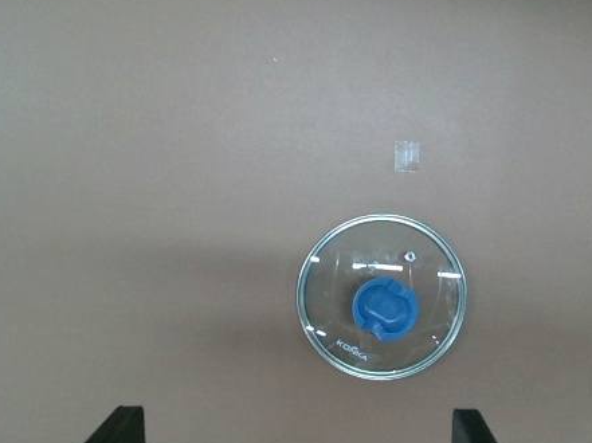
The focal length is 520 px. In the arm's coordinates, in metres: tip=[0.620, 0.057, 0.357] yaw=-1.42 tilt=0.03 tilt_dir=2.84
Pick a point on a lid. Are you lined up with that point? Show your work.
Lid: at (383, 313)
Where the gripper would land: (328, 242)
Error right in the picture ≈ 0.050 m
Error up in the picture ≈ -0.059 m
Picture right, in the arm's axes = (cos(yaw), sin(yaw)) = (cos(-1.42), sin(-1.42)) = (0.150, -0.989)
Picture up, in the arm's axes = (-sin(yaw), cos(yaw)) = (0.989, 0.150)
Move = error right × picture right + error up × picture up = 0.050 × (0.150, -0.989) + (-0.059) × (0.989, 0.150) = (-0.051, -0.058) m
Goal = tip + move = (0.620, 0.057) + (-0.051, -0.058) = (0.569, -0.001) m
Length of the move = √((-0.051)² + (-0.058)²) = 0.077 m
Lined up (within 0.02 m)? 0.077 ≥ 0.02, so no
